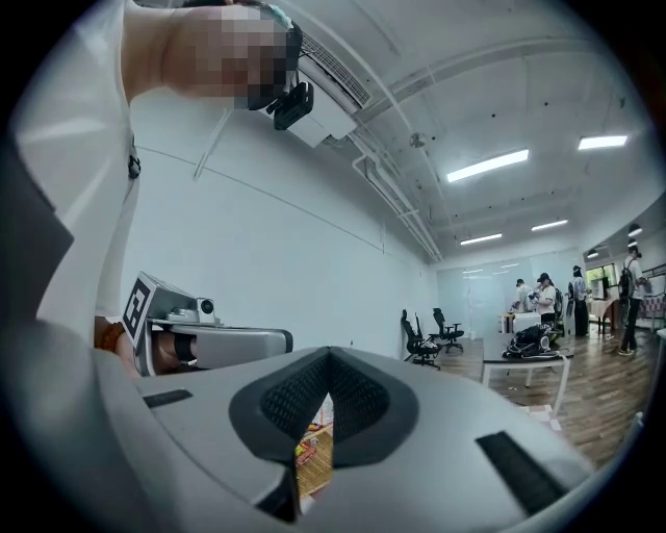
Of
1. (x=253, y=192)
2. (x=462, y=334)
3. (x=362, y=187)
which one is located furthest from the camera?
(x=462, y=334)

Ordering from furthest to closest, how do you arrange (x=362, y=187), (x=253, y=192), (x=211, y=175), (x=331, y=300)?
(x=362, y=187), (x=331, y=300), (x=253, y=192), (x=211, y=175)

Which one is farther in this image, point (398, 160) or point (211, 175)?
point (398, 160)

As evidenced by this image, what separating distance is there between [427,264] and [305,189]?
4.472 metres

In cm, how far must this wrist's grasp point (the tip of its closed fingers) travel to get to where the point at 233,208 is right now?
123.1

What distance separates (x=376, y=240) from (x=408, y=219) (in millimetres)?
805

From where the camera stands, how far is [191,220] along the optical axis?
0.795 m

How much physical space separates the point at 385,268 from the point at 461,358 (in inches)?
96.64

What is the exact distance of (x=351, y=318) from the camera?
5.580ft

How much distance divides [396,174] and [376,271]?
154.4 centimetres

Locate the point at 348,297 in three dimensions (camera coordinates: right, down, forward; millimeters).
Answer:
(201, 354, 1717)

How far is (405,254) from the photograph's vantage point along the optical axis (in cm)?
320.3

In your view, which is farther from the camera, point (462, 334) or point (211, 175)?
point (462, 334)

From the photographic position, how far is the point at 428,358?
2229 millimetres

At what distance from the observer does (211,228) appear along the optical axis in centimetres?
88.7

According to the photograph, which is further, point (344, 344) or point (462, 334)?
point (462, 334)

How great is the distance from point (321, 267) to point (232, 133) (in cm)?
150.4

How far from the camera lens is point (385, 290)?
2339mm

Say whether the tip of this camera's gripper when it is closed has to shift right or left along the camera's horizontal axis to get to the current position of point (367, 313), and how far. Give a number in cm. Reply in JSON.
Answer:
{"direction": "right", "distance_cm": 49.4}

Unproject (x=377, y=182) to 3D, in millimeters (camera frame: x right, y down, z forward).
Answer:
(593, -1043, 1790)

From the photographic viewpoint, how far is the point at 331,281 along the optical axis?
158.0 centimetres

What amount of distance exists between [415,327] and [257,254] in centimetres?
287.1

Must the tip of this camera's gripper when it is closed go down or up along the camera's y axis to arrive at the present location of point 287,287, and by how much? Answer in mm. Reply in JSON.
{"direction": "down", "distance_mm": 127}

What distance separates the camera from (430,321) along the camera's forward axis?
4001 millimetres

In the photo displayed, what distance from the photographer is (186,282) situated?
745 millimetres

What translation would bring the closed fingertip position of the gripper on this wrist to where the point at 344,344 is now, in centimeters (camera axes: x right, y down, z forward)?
(16.7, 79.1, 146.6)

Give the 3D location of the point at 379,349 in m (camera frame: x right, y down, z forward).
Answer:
(0.701, 1.193, 2.019)
